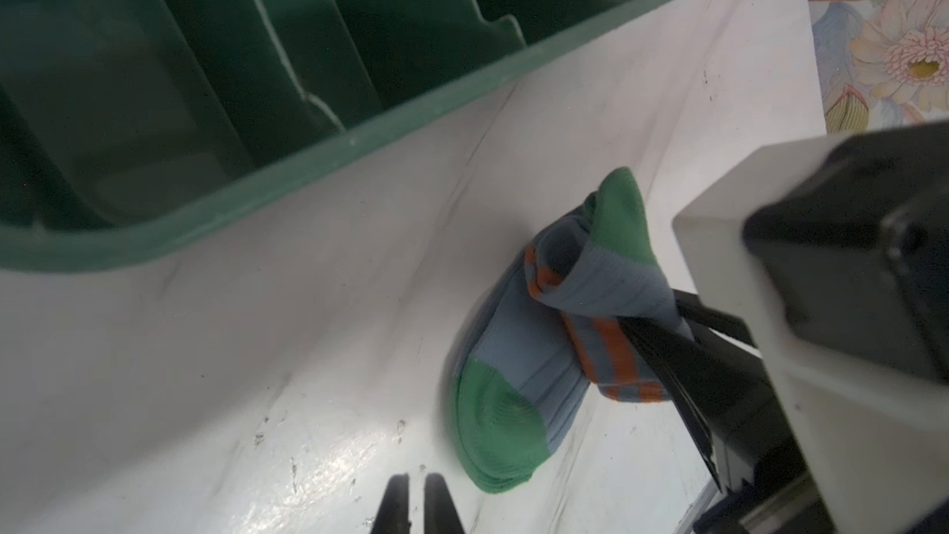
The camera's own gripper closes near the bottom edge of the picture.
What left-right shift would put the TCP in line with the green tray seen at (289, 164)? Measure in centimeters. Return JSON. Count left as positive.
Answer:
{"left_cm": 2.1}
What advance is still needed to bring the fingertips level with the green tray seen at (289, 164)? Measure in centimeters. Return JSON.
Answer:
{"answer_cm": 0.7}
